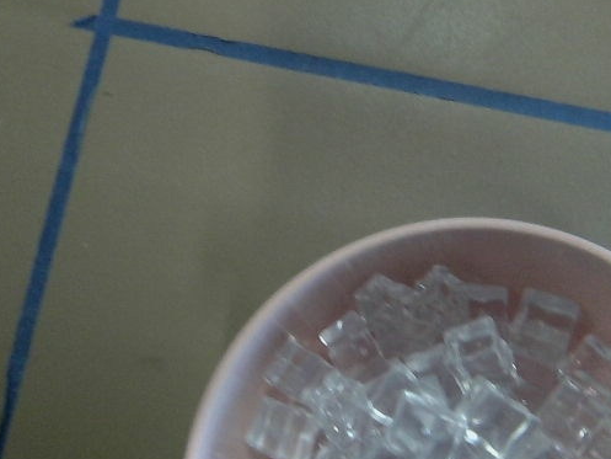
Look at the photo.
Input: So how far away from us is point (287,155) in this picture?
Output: Depth: 12.1 inches.
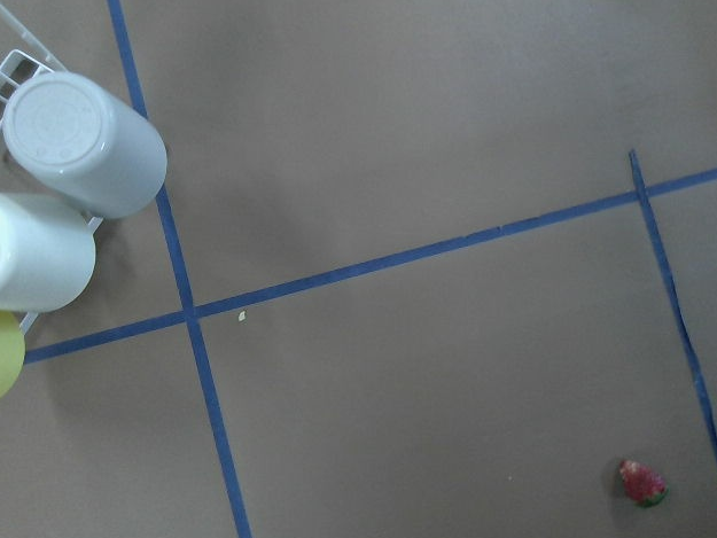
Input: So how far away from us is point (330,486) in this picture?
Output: Depth: 16.8 inches.
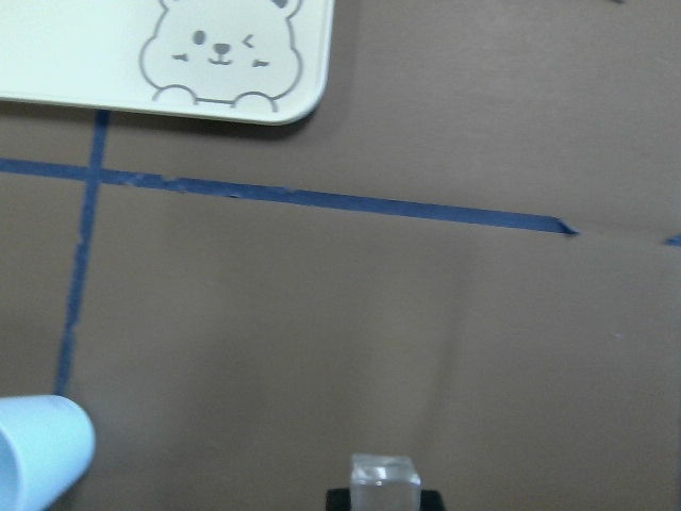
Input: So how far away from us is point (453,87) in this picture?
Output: Depth: 13.0 inches.
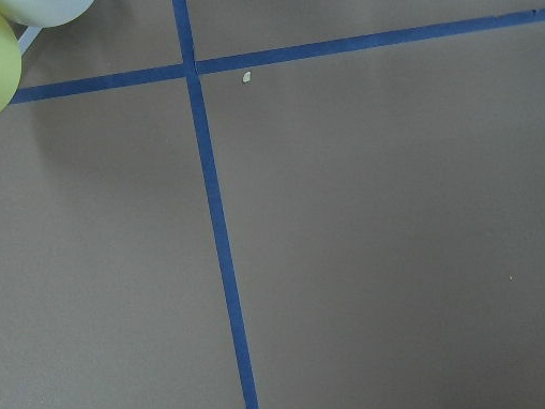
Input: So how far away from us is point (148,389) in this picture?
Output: Depth: 14.8 inches.
